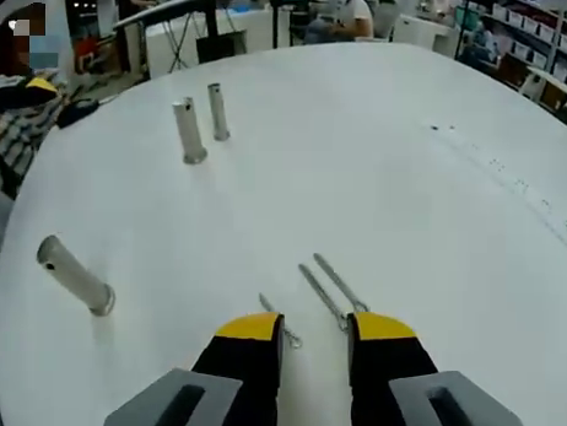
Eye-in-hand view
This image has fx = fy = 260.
Prompt: Is the point at (233, 108) farther from the camera than the point at (259, 47)? (yes/no)
Response: No.

Prompt: Find the depth of the point at (451, 324). (Unit: cm) Number only.
Response: 12.7

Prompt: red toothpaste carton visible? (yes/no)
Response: No.

Prompt: When you look at this photo, can you tell me which of the two, the point at (336, 143) or the cotter pins at (323, 294), is positioned farther away from the camera that took it?
Response: point at (336, 143)

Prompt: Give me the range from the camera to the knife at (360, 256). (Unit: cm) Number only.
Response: Not in the image.

